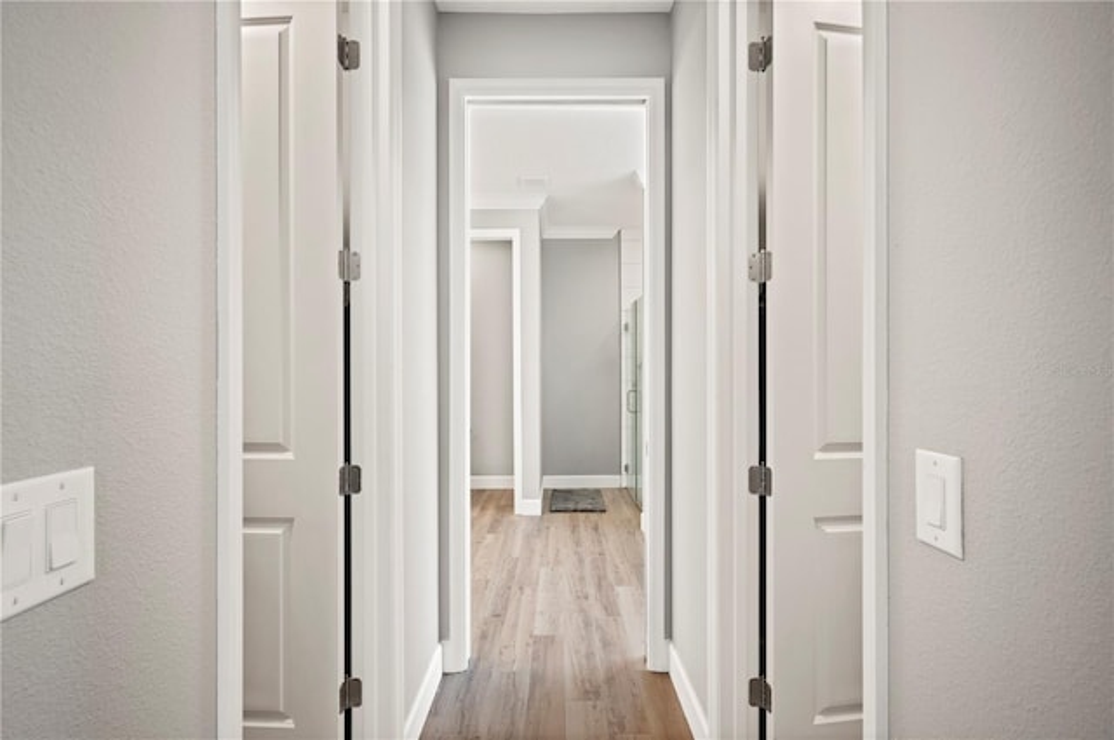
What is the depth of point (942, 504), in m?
0.920
